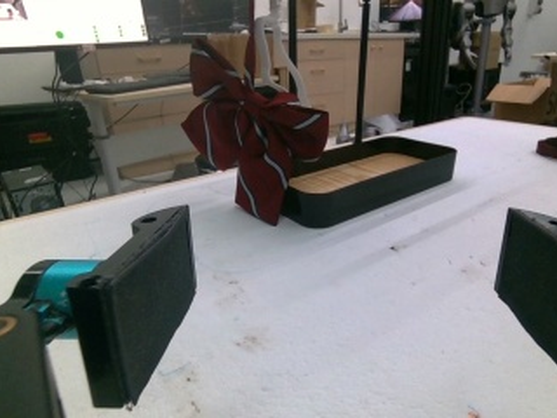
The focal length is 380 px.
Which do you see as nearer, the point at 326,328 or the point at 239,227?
the point at 326,328

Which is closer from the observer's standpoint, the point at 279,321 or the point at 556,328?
the point at 556,328

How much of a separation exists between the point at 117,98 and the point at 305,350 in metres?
1.309

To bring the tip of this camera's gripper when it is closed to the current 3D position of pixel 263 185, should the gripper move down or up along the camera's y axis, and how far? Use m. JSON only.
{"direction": "up", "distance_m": 0.025}

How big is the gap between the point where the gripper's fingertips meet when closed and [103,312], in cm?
6.8

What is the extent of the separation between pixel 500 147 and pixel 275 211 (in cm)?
36.8

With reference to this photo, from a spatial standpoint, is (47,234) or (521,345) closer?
(521,345)

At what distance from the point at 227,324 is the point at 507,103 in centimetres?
236.6

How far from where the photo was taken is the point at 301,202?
29.6cm

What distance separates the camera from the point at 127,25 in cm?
158.7

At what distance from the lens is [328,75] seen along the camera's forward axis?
9.658 feet

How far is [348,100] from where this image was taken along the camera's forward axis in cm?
311.0

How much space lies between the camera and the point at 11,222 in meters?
0.348

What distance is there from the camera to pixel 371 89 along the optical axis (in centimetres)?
322.0

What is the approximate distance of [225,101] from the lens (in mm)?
315

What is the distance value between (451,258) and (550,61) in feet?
6.780

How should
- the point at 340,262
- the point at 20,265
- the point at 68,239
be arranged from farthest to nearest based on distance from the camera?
the point at 68,239 → the point at 20,265 → the point at 340,262

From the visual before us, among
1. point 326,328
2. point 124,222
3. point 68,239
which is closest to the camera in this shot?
point 326,328

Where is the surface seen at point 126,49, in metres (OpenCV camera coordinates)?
(-0.883, -0.930, 2.258)

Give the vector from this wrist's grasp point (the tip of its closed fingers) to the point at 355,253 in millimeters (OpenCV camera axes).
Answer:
(35, 25, 149)

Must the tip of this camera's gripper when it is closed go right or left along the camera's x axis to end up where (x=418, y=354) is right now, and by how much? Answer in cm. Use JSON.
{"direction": "right", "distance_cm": 4.7}

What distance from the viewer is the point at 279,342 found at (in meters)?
0.187

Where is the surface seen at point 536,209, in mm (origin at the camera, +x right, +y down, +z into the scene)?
(223, 1, 308)

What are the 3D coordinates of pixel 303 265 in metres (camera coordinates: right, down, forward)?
(0.017, 0.038, 0.251)

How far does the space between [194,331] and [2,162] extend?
2709 mm

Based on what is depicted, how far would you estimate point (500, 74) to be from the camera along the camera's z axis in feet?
11.437

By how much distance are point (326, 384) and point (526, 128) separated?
0.623 meters
